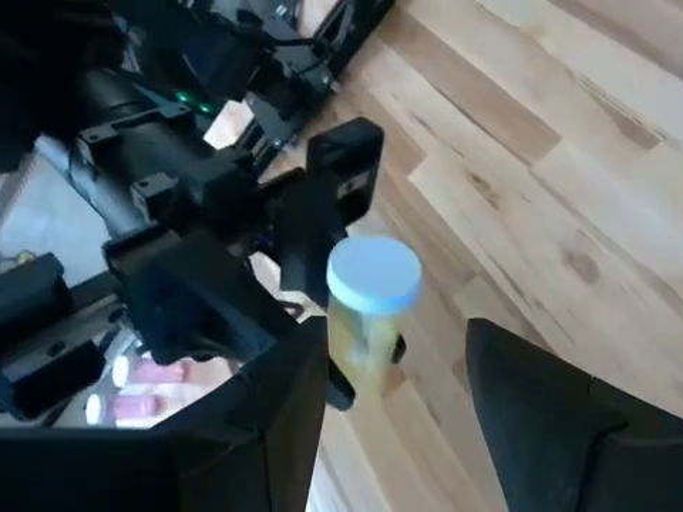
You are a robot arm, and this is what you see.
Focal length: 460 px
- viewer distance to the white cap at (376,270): 5.1 in.
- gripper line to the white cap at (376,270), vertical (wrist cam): Up: 0.3 in.
